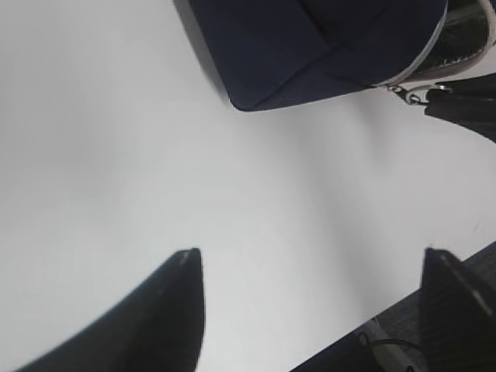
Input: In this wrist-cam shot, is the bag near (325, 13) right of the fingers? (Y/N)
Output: Y
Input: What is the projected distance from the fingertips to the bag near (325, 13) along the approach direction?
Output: 7.7 in along the approach axis.
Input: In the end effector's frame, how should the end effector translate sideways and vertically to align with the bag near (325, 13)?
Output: It's 0.5 in to the right and 1.9 in up in the gripper's frame.
